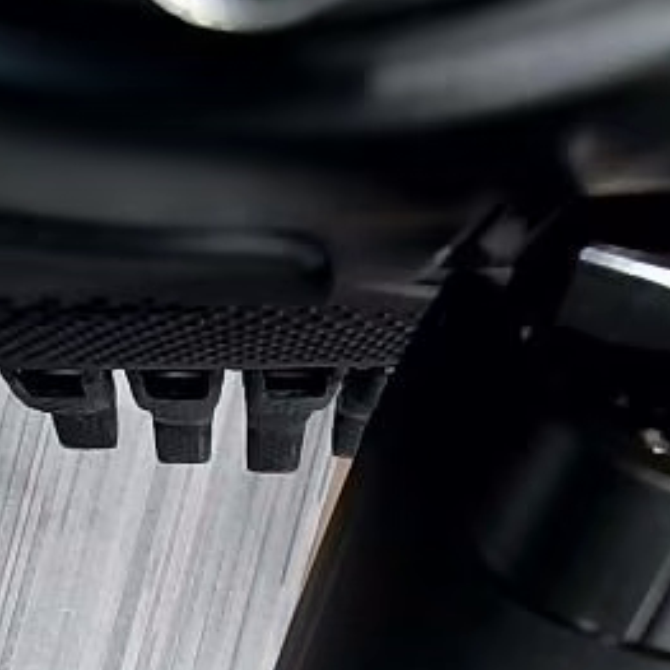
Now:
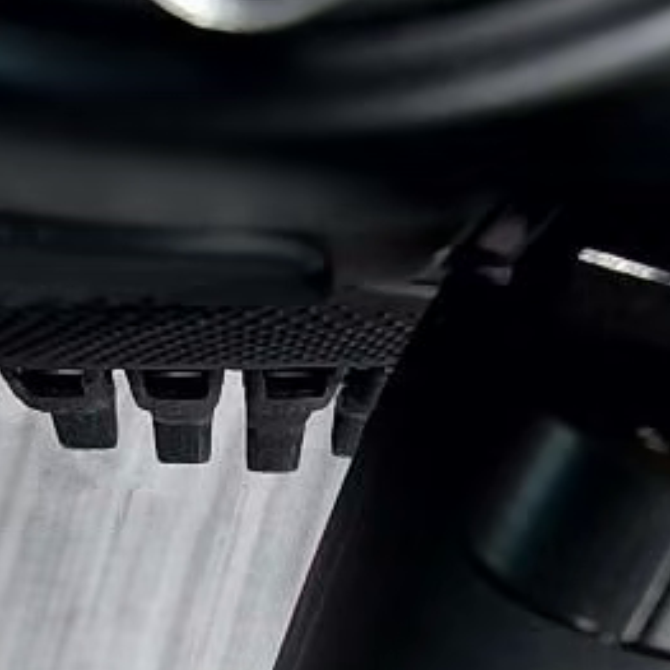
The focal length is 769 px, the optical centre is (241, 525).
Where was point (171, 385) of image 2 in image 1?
on the gripper
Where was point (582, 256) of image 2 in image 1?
on the gripper
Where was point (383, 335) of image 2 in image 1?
on the gripper
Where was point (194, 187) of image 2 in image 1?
on the gripper
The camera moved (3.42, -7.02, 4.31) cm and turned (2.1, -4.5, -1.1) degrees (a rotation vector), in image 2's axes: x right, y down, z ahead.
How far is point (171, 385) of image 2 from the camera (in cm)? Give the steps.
Match in image 1: it moves with the camera, so can't triangulate
Depth by eye ≈ 15.9 cm
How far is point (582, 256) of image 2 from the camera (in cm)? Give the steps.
Match in image 1: it moves with the camera, so can't triangulate
Depth by eye ≈ 5.5 cm
